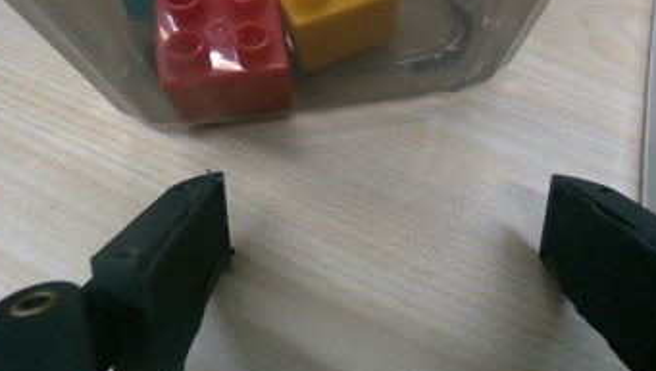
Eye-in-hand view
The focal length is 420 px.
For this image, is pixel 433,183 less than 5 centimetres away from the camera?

no

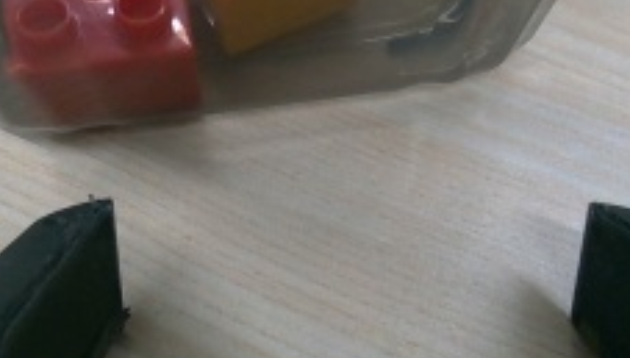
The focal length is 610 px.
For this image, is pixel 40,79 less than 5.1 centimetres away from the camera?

no

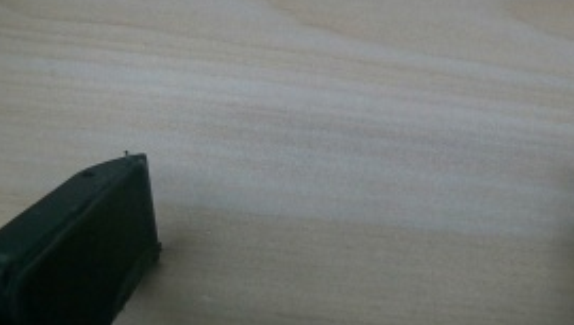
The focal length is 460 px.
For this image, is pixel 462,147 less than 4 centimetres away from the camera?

no

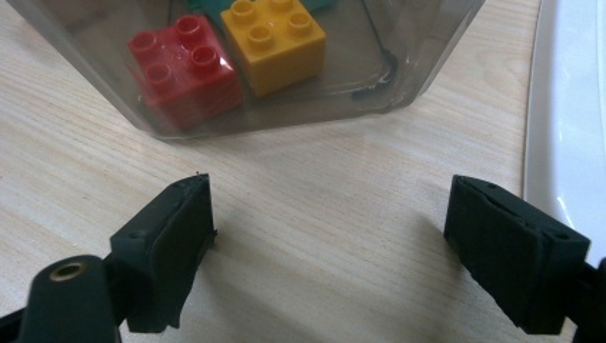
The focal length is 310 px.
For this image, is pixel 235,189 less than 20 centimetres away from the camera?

yes

